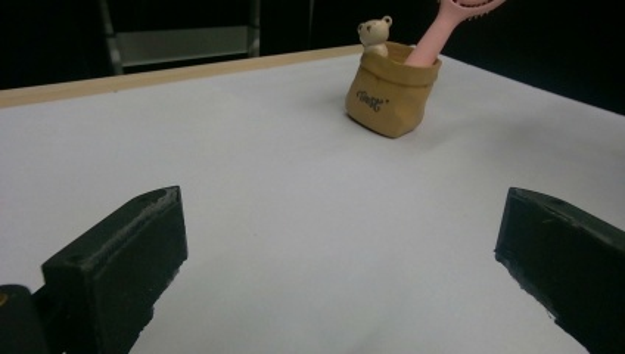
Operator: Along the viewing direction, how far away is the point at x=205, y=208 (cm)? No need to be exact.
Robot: 22 centimetres
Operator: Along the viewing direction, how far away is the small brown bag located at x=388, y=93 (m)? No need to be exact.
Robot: 0.31 metres
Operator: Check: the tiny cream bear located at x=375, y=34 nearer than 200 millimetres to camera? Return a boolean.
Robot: false
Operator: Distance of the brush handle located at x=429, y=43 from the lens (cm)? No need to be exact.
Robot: 32 centimetres
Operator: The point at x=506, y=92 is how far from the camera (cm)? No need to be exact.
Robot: 54 centimetres
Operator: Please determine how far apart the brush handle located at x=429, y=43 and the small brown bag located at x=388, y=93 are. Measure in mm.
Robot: 68 millimetres
